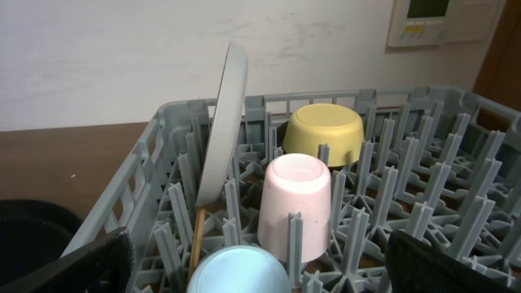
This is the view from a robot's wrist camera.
On which side, left or right, of the fingers is the chopsticks? Answer: left
I need to center on the plate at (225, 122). Shift left or right? Answer: left
how far forward along the approach axis is the plate relative to the finger tips
Answer in inches. Answer: 5.7
Camera-to-chopsticks range in inches? Answer: 11.3
how much further does the gripper need to advance to be level with the blue cup
Answer in inches. Answer: 1.6
What vertical jog, in the gripper's frame, puts the fingertips in line with the blue cup in inches? Use signs: + is down. Answer: 2.5
